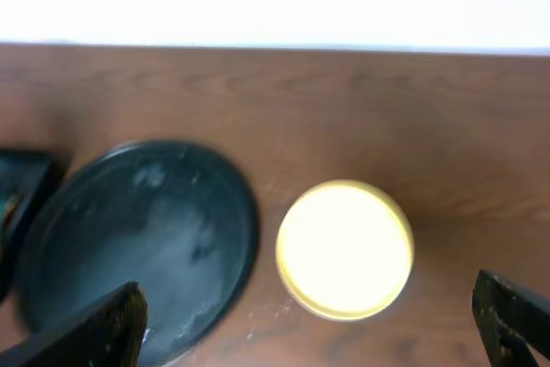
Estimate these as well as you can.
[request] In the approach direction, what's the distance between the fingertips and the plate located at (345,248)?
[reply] 32.5 cm
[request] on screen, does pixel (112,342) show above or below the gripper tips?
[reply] below
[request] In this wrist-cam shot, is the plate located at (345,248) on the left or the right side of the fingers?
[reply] right
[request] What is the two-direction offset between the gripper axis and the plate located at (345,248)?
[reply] 6.5 cm to the right, then 21.5 cm down
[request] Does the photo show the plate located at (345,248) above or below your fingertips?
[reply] above
